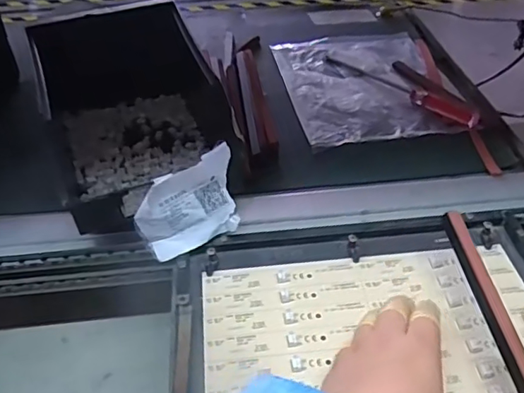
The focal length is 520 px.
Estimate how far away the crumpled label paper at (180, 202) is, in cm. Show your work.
Opposite edges: (133, 218), (228, 166)
True span ≈ 9.2 cm
Span in pixels = √((228 - 133)² + (218 - 166)²) = 108 px
Distance = focal length × true span / span in pixels = 520 × 9.2 / 108 = 44.3 cm
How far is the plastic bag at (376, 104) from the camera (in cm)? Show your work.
Opposite edges: (271, 46), (465, 129)
True span ≈ 27.1 cm
Span in pixels = √((465 - 271)² + (129 - 46)²) = 211 px
Distance = focal length × true span / span in pixels = 520 × 27.1 / 211 = 66.8 cm
